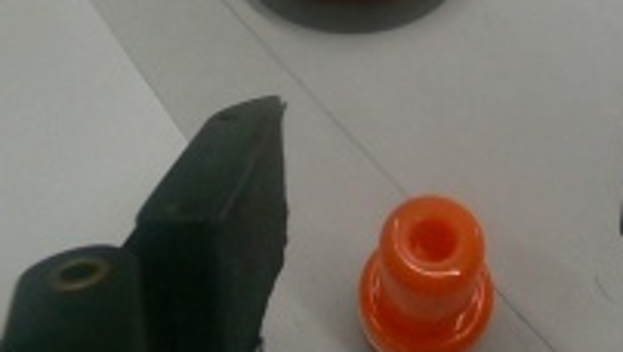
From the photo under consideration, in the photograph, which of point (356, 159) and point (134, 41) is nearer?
point (356, 159)

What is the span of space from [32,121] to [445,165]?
0.105m

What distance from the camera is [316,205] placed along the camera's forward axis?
15.9cm

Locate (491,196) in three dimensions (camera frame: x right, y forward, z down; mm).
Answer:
(43, 155, 5)

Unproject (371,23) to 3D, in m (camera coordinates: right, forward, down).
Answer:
(0.017, 0.182, -0.042)

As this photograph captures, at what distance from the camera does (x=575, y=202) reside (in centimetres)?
15.2

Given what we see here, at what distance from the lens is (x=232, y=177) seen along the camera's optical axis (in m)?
0.079

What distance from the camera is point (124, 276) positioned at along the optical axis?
0.226ft

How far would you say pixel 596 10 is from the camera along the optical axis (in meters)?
0.180

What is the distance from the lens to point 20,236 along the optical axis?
0.534 ft

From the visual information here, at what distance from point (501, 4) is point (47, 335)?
0.157m

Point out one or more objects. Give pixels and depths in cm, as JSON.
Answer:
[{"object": "small orange peg", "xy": [430, 282], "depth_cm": 10.9}]

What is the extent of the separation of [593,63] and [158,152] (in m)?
0.115

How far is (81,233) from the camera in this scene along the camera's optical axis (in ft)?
0.531

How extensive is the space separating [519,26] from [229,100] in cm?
8.2

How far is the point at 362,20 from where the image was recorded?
0.177 meters

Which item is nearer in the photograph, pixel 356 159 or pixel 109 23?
pixel 356 159

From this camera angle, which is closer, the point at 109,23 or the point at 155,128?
the point at 155,128
